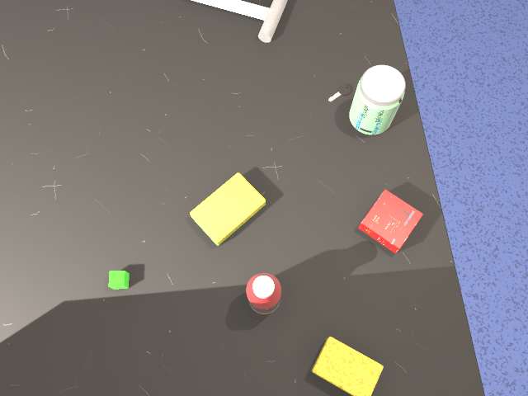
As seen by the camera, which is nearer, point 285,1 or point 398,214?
point 398,214

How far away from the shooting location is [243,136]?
0.854 m

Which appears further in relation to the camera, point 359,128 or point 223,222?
point 359,128

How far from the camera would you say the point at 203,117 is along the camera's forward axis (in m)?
0.869

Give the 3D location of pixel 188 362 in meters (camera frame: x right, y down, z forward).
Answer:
(-0.116, 0.252, 0.721)

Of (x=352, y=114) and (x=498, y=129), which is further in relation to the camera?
(x=498, y=129)

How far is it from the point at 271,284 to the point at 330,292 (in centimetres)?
14.5

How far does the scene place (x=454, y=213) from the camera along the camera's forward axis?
1.578 meters

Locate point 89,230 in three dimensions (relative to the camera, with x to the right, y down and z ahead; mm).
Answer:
(-295, 55, 796)

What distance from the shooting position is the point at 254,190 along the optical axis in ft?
2.595

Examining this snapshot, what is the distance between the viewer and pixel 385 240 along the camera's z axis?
0.756 m

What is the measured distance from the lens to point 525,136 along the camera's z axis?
5.490ft

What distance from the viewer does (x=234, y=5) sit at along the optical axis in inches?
36.56

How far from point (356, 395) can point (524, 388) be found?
39.31 inches

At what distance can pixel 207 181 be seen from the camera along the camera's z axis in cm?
82.4

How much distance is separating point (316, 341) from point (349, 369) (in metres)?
0.068

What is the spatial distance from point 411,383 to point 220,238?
364mm
